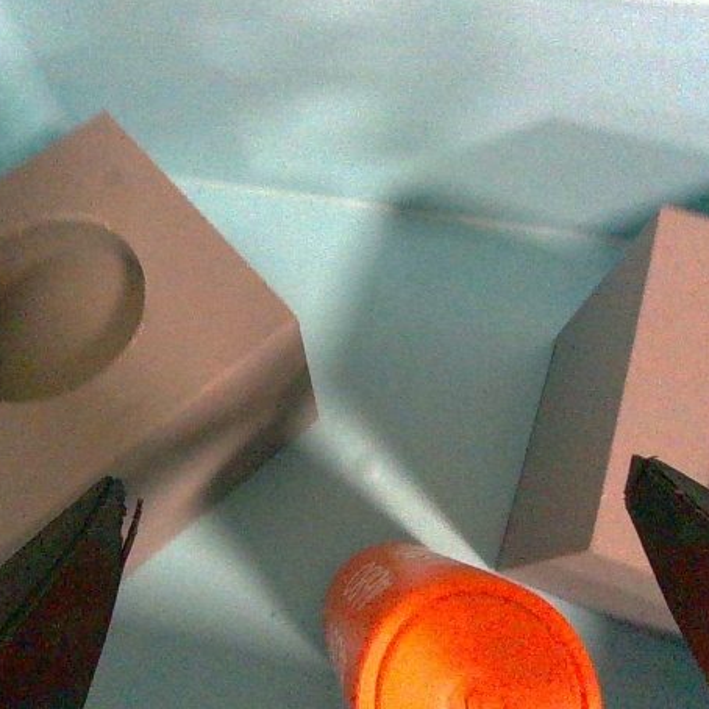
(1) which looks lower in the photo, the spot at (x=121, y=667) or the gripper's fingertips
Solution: The spot at (x=121, y=667)
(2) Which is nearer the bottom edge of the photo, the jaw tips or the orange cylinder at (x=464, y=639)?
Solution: The orange cylinder at (x=464, y=639)
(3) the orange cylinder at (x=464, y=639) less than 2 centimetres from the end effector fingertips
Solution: No
